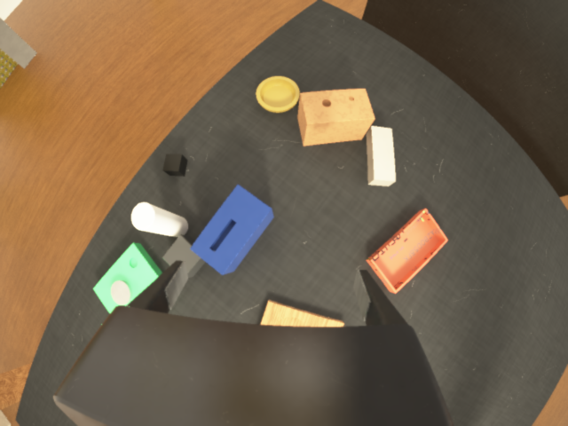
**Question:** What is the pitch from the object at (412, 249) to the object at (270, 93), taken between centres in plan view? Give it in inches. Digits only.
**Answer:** 9.8

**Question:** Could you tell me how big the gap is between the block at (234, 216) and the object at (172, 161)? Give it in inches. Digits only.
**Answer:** 3.1

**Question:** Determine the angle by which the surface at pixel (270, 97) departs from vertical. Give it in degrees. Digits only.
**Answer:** 90

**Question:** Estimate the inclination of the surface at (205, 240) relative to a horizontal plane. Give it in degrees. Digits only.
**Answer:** 0

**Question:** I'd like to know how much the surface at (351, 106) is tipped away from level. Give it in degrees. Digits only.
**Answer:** 0

